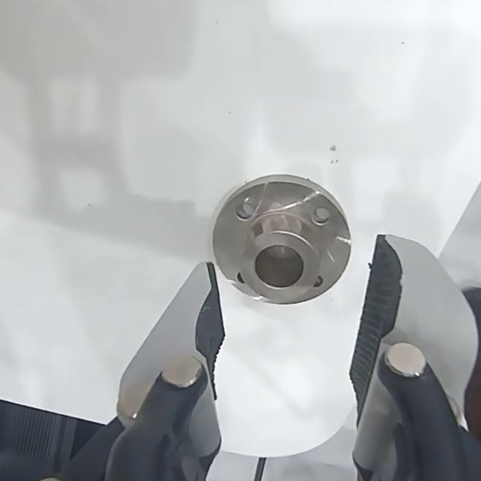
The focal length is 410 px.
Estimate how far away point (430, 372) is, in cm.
8.3
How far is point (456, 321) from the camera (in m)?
0.095
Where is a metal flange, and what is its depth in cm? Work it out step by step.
Location: (281, 239)
Edge pixels: (211, 239), (350, 239)
Apparent size = 350 - 211 = 139 px
Physical size: about 5.6 cm
Depth = focal length * physical size / apparent size = 410 * 5.6 / 139 = 16.5 cm
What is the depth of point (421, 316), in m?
0.095
